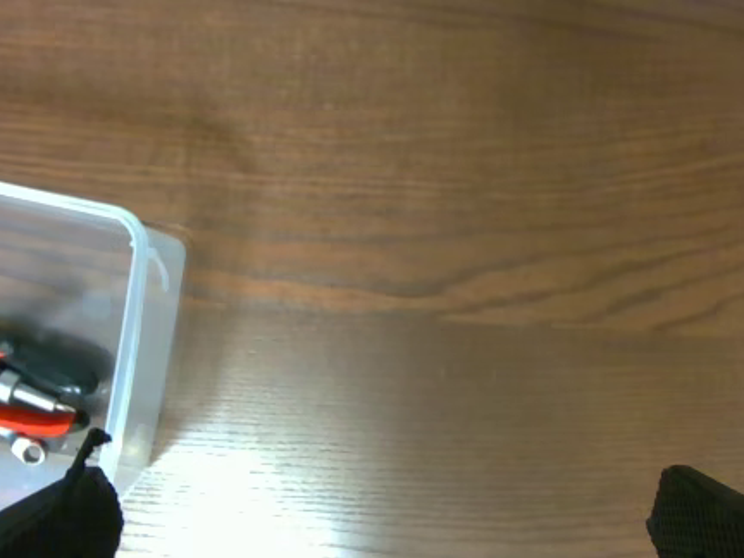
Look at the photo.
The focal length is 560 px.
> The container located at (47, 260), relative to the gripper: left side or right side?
left
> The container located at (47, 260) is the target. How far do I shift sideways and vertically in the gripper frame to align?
left 22.2 cm, down 5.3 cm
